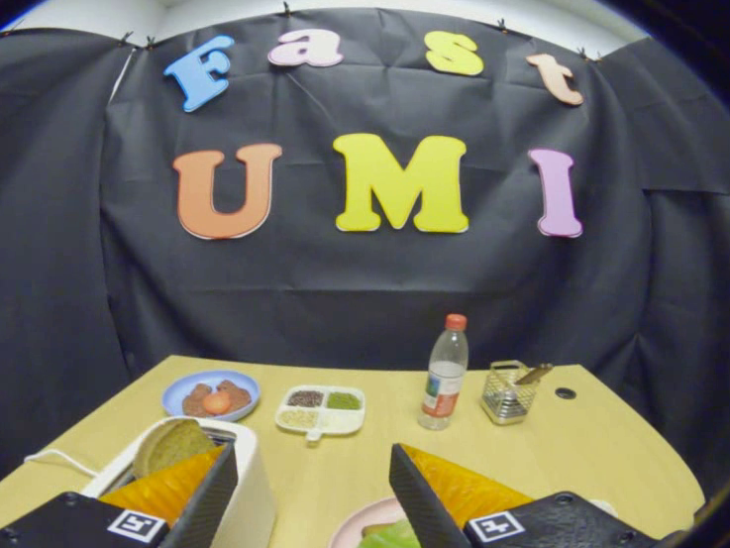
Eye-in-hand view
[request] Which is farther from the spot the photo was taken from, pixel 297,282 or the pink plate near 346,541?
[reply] pixel 297,282
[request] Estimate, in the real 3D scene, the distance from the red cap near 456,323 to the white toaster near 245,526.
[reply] 42.6 cm
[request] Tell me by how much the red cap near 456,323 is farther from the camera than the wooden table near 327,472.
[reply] 11.0 cm
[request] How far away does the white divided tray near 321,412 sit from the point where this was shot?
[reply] 52.1 cm
